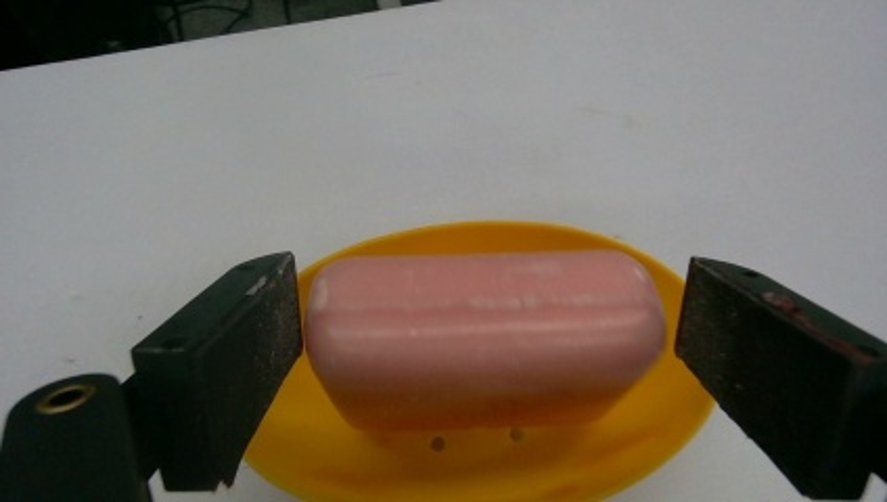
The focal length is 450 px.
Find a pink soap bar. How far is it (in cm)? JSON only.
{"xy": [461, 339], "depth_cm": 9.2}
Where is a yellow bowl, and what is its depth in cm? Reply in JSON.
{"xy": [331, 463], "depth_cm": 12.2}
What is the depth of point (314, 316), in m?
0.084
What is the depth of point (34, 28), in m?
1.033
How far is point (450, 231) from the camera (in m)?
0.131
